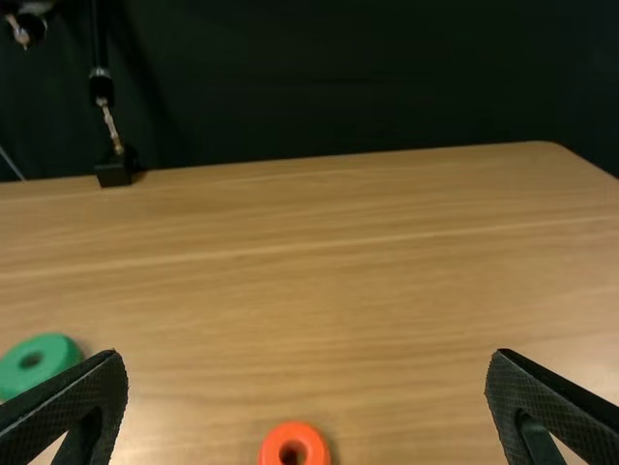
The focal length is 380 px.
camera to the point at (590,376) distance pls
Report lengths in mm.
273mm
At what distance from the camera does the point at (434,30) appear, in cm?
58.4cm
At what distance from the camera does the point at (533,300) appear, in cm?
33.5cm
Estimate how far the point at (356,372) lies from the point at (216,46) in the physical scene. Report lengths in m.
0.542m
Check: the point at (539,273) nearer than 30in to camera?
yes
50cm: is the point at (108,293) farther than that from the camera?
no
